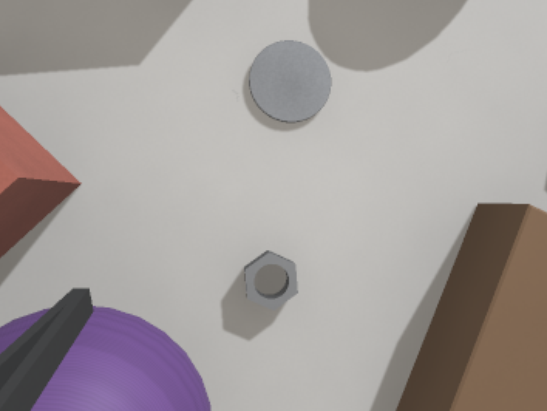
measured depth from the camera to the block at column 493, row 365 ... 5.2 inches.
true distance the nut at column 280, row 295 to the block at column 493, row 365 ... 2.1 inches.
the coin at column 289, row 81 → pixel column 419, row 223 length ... 2.1 inches.
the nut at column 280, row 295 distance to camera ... 6.0 inches.
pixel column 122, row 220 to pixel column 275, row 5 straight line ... 2.7 inches.
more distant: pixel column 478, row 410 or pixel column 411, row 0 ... Pixel column 411, row 0.
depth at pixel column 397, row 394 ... 6.4 inches.
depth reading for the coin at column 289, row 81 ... 6.2 inches.
